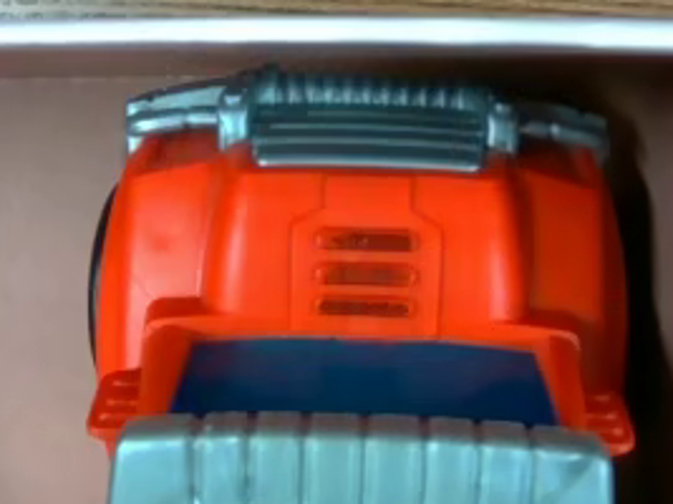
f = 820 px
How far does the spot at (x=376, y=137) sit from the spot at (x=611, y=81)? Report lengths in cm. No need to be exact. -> I get 7 centimeters.
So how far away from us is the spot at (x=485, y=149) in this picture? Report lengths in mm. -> The camera is 93 millimeters from the spot at (x=485, y=149).
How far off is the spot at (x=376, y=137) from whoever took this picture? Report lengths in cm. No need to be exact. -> That's 9 centimeters.
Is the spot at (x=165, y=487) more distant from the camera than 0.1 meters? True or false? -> false
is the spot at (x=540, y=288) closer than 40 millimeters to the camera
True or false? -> false
